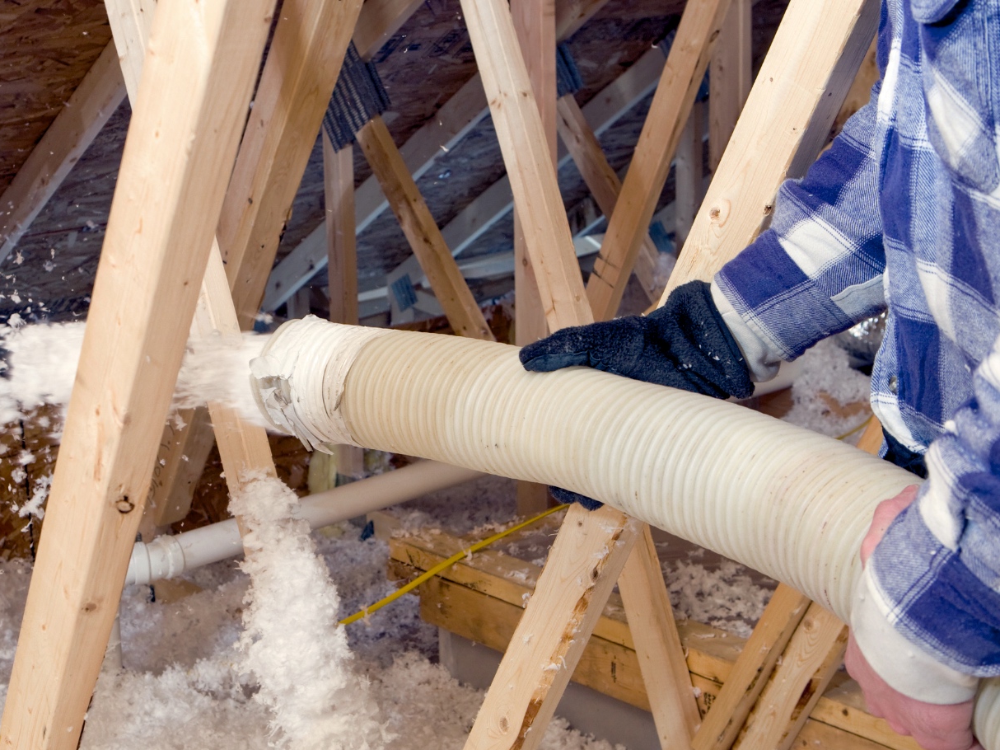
How about the white pvc pipe at (307, 508), does it exceed 0.099 feet across? (Y/N)
Y

Depth to the white pvc pipe at (307, 508), please. Don't use digits.
eight feet

